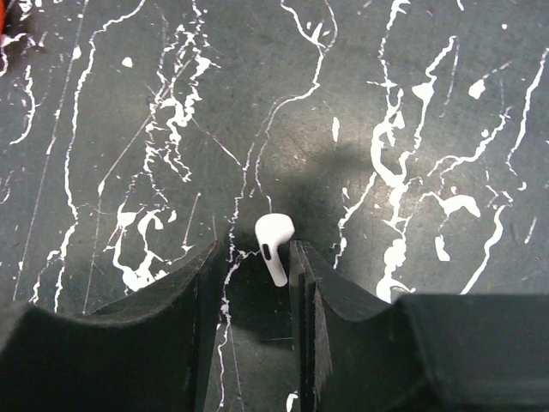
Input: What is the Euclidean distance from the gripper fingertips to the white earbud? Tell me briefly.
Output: Roughly 0.012 m.
